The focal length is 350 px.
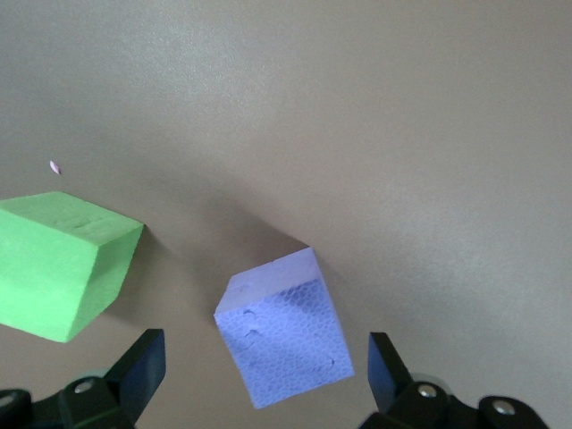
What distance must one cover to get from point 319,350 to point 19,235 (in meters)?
0.160

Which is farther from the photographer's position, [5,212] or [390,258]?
[390,258]

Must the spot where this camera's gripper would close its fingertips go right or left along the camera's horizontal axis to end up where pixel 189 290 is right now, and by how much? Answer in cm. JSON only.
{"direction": "left", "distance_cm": 5.8}

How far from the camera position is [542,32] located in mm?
212

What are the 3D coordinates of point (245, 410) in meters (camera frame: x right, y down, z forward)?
(-0.032, 0.143, 0.256)

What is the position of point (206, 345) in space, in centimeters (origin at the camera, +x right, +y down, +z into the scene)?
(-5.8, 9.0, 24.5)

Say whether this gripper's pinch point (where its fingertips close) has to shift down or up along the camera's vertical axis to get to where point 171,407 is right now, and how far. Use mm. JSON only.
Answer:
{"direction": "down", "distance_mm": 78}

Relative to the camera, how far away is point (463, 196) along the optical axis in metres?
0.230

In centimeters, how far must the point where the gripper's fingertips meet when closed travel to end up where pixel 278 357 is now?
1.9

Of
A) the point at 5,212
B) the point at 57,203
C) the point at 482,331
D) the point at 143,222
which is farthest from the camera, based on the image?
the point at 482,331

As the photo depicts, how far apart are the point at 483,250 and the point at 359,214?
0.297ft

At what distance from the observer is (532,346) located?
0.825ft

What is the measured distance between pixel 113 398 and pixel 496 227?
0.239m

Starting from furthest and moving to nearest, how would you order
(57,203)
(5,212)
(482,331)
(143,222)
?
1. (482,331)
2. (143,222)
3. (57,203)
4. (5,212)

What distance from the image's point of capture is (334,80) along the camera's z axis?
0.214m

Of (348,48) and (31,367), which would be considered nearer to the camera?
(348,48)

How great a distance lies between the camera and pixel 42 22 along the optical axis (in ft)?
0.671

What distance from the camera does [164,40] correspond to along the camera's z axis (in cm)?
20.8

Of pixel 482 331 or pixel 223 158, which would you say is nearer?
pixel 223 158

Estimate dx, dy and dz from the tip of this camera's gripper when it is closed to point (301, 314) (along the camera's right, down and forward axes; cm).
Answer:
(1.7, -1.4, 1.1)

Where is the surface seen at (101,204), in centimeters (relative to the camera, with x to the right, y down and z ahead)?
(-12.2, -0.9, 22.5)

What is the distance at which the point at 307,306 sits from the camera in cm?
17.5

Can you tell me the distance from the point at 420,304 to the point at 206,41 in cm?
22.3

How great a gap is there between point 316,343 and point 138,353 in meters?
0.088

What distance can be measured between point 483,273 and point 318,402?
15.1 cm

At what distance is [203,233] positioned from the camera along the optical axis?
0.230m

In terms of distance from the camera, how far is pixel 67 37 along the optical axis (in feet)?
0.677
